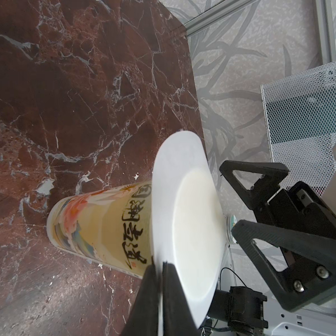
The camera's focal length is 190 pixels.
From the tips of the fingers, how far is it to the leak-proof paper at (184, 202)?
42 mm

